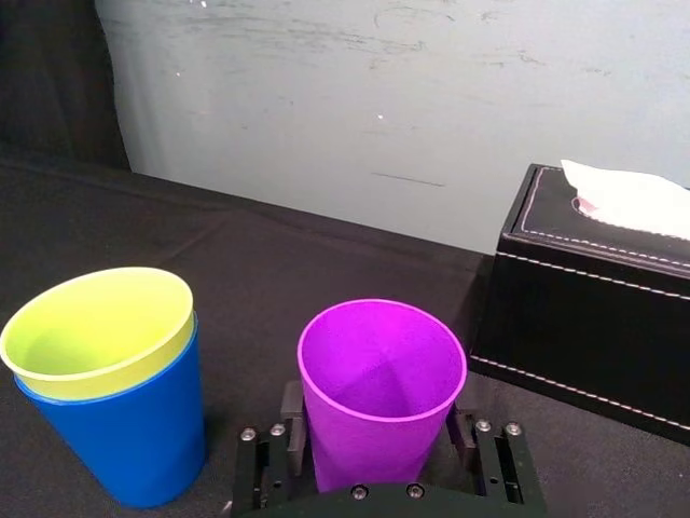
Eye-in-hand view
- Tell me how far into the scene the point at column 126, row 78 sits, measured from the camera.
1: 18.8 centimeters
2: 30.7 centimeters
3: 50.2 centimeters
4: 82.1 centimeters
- 4: 82.1 centimeters
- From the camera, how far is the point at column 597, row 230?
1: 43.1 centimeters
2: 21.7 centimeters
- 2: 21.7 centimeters
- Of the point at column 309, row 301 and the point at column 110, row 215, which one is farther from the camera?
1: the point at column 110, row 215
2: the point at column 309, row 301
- 1: the point at column 110, row 215
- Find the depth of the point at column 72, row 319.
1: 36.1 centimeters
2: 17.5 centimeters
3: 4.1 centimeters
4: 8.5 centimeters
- 2: 17.5 centimeters
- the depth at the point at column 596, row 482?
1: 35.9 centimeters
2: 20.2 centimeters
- 2: 20.2 centimeters
